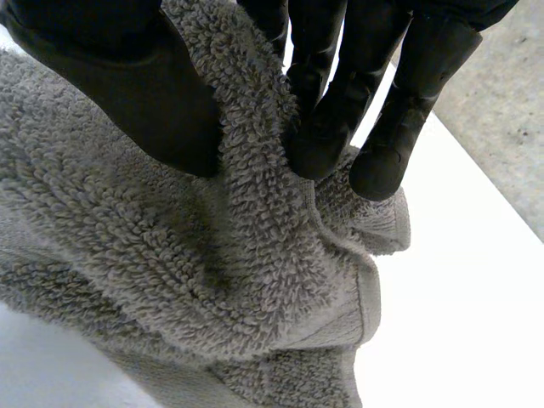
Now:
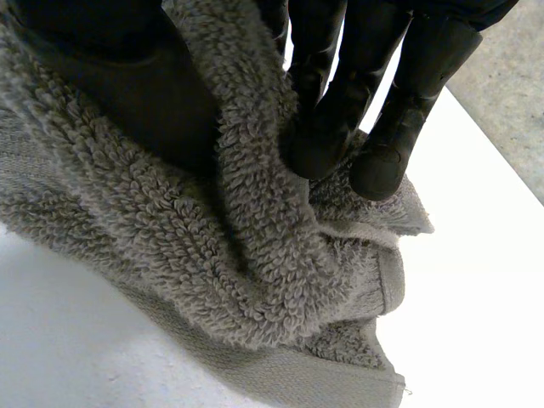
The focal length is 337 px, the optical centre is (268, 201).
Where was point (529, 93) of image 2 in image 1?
[504, 111]
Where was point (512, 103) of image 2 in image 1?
[489, 120]
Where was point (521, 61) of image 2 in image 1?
[495, 81]
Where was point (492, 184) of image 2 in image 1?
[471, 200]
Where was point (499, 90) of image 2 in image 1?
[476, 108]
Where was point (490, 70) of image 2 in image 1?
[467, 89]
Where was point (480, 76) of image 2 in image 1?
[459, 94]
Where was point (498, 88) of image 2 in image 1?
[475, 106]
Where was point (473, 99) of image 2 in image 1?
[452, 116]
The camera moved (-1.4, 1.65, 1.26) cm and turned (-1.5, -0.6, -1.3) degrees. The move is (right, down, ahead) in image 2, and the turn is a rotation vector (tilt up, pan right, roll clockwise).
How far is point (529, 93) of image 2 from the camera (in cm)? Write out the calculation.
Match in image 1: (504, 111)
Lens distortion: small
With the camera's turn undone = (504, 111) rotated by (1.5, 0.6, 1.3) degrees = (513, 106)
Disparity in x = 513 - 529 = -16 px
Pixels from centre = 513 - 268 = 245 px
Depth = (focal length × move right - pixels from centre × move ahead) / disparity = (337 × (-1.4) - 245 × 1.26) / (-16) = (-471.8 - 308.7) / (-16) = -780.5 / (-16) = 48.8 cm
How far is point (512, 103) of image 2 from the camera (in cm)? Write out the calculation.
Match in image 1: (489, 120)
Lens distortion: small
With the camera's turn undone = (489, 120) rotated by (1.5, 0.6, 1.3) degrees = (497, 115)
Disparity in x = 497 - 512 = -15 px
Pixels from centre = 497 - 268 = 229 px
Depth = (focal length × move right - pixels from centre × move ahead) / disparity = (337 × (-1.4) - 229 × 1.26) / (-15) = (-471.8 - 288.54) / (-15) = -760.34 / (-15) = 50.7 cm
